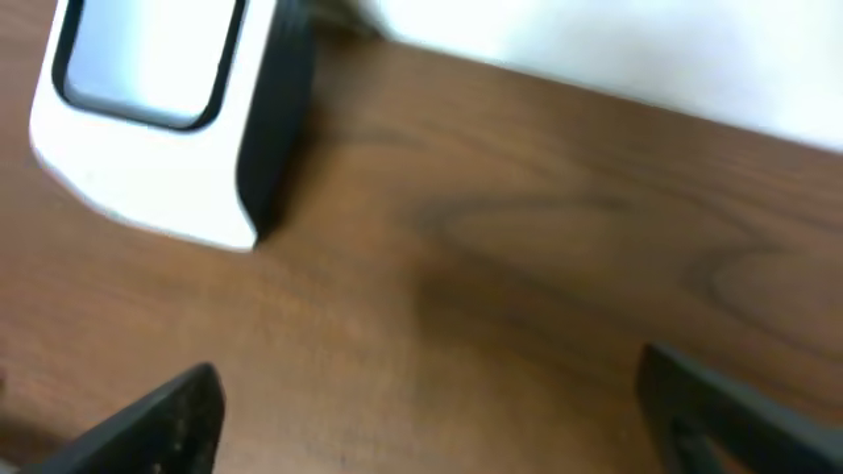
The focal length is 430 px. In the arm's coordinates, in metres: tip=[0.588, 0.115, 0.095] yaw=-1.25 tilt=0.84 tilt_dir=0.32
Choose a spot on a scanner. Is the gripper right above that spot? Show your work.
Scanner: pixel (157, 119)
Spot straight below the gripper: (416, 406)
Gap right in the image ~ -0.102 m
Gap up in the image ~ 0.099 m
Image right, in the arm's axes = (cos(yaw), sin(yaw)) = (cos(-1.25), sin(-1.25)) = (0.315, -0.949)
Image up, in the arm's axes = (-sin(yaw), cos(yaw)) = (0.949, 0.315)
Move = gap right * image right + gap up * image up = -0.102 * (0.315, -0.949) + 0.099 * (0.949, 0.315) = (0.062, 0.128) m
Target = tip + move = (0.588, 0.115) + (0.062, 0.128) = (0.650, 0.243) m
Length of the move = sqrt(0.062**2 + 0.128**2) = 0.142 m
Lined up (within 0.02 m)? 0.142 >= 0.02, so no
